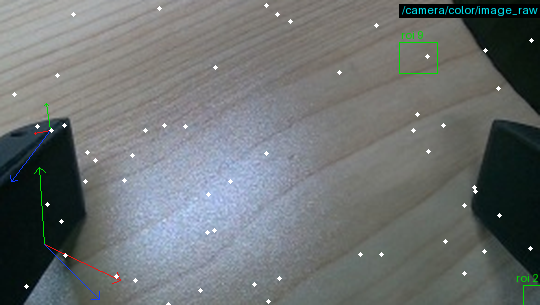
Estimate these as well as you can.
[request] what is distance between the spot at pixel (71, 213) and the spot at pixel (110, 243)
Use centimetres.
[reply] 1.2 cm
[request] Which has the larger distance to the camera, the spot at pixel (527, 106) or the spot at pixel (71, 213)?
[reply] The spot at pixel (527, 106)
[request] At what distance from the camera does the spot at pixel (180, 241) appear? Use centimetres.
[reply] 9.2 cm
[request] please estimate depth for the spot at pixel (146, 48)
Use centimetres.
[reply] 11.1 cm
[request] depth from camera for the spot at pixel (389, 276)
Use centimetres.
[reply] 9.3 cm
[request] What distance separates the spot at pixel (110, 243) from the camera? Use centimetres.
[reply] 9.1 cm
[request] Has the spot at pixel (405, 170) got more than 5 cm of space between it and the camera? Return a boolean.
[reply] True
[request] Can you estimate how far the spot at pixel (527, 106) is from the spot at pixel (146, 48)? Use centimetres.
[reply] 10.6 cm
